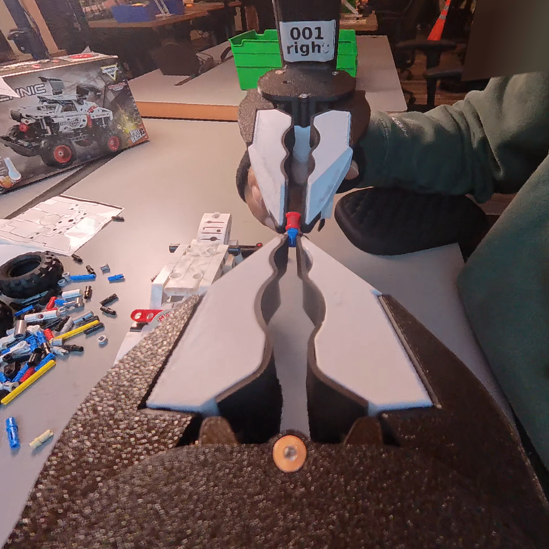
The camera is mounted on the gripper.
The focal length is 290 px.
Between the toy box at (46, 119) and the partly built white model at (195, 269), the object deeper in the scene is the toy box.
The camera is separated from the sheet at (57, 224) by four hundred eleven millimetres.
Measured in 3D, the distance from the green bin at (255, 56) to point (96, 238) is five hundred sixty-eight millimetres.
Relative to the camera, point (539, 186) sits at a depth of two hundred five millimetres.
